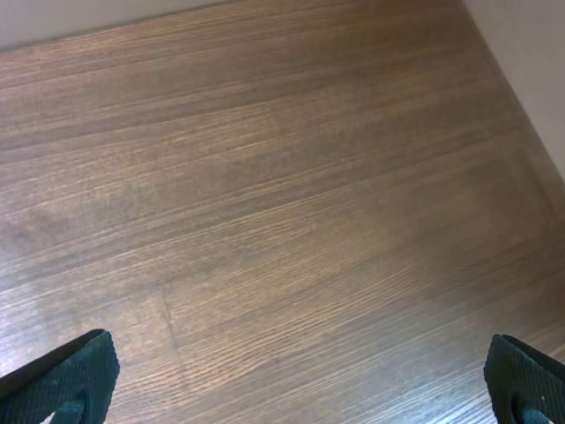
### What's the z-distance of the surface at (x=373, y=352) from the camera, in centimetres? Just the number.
38

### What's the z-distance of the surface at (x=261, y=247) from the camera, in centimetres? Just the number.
39

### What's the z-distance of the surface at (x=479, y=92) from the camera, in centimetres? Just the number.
48

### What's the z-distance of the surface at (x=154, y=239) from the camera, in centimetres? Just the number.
37

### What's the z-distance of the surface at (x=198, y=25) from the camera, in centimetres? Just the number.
44

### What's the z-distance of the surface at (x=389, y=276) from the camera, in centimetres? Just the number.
40

